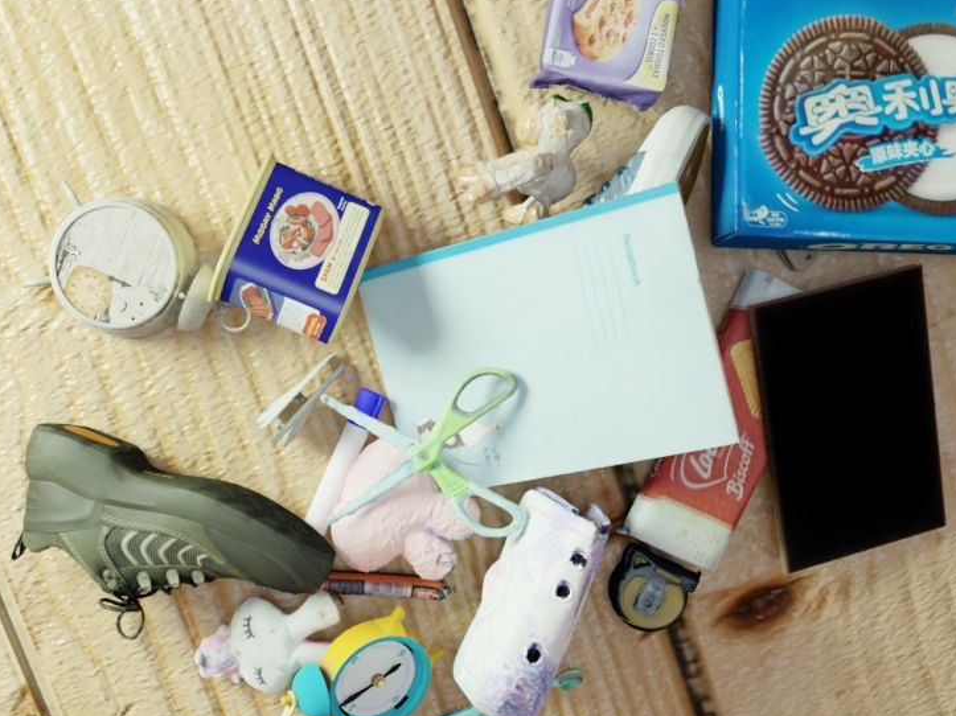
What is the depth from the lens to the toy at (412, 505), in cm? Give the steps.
Edge pixels: (330, 531), (472, 531)
Physical size across the line of sight ≈ 10.6 cm
Size in the image = 472 - 330 = 142 px
Focal length ≈ 1210 px
Distance = focal length × physical size / size in the image = 1210 × 10.6 / 142 = 90.3 cm
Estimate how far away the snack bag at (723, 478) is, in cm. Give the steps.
Edge pixels: (795, 286), (664, 555)
Physical size across the line of sight ≈ 22.7 cm
Size in the image = √((795 - 664)² + (555 - 286)²) = 299 px
Distance = focal length × physical size / size in the image = 1210 × 22.7 / 299 = 91.9 cm
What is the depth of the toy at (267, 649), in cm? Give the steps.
Edge pixels: (200, 674), (338, 599)
Physical size across the line of sight ≈ 12.0 cm
Size in the image = √((338 - 200)² + (674 - 599)²) = 157 px
Distance = focal length × physical size / size in the image = 1210 × 12.0 / 157 = 92.5 cm
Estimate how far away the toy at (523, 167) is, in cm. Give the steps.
Edge pixels: (466, 205), (587, 101)
Physical size across the line of sight ≈ 11.3 cm
Size in the image = √((587 - 466)² + (205 - 101)²) = 160 px
Distance = focal length × physical size / size in the image = 1210 × 11.3 / 160 = 85.5 cm
